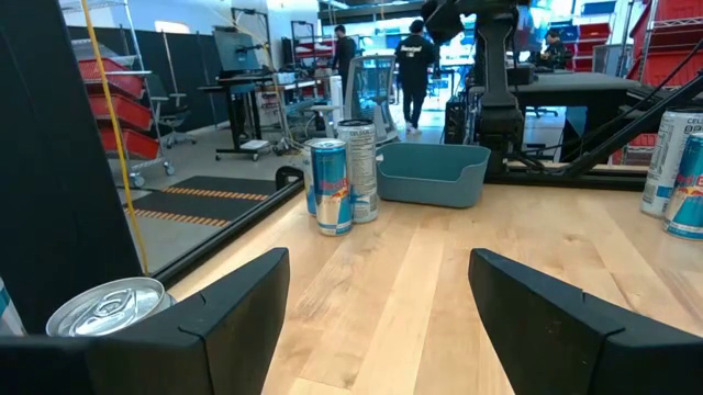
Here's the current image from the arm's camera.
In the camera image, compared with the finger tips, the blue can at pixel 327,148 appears higher.
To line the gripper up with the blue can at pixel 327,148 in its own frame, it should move 51 mm left and 51 mm down.
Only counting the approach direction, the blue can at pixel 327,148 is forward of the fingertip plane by 424 mm.
